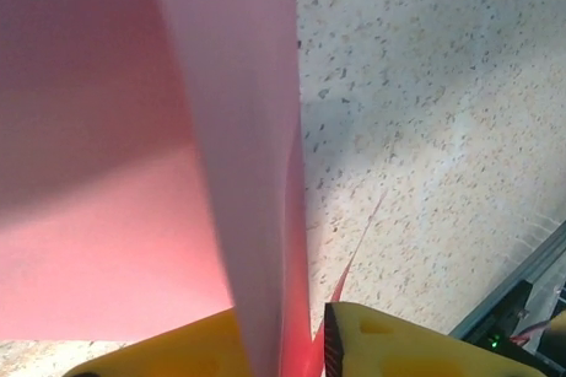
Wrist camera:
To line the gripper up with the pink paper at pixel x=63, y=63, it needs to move five centimetres to the left.
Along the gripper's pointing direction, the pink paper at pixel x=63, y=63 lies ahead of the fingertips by two centimetres.
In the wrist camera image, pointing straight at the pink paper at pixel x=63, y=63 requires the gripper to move up.
